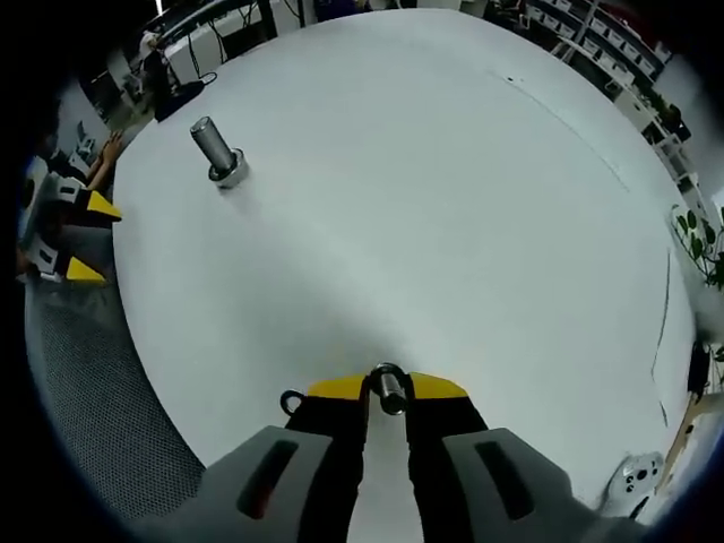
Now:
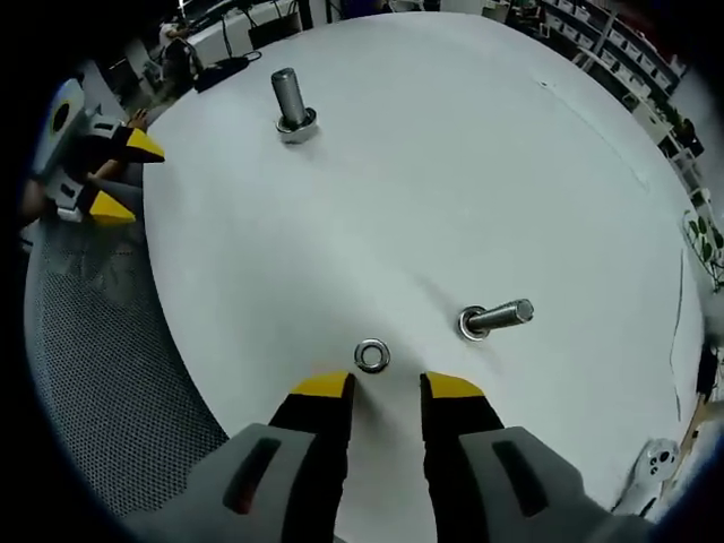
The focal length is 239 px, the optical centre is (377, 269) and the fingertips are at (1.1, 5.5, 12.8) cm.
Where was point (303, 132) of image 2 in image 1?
[234, 176]
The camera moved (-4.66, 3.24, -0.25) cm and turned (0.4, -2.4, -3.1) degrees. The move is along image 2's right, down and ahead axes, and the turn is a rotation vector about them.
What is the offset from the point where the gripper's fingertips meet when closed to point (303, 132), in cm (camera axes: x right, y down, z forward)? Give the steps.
Match in image 1: (234, 176)
Lens distortion: too large to triangulate
Depth ~ 16.8 cm
Right of the camera ~ -6.2 cm
Down from the camera ~ -11.4 cm
Offset = (right, down, depth) - fingertips = (-6.2, -11.4, 16.8) - (1.1, 5.5, 12.8) = (-7.3, -16.9, 4.0) cm
Between the fingers? no
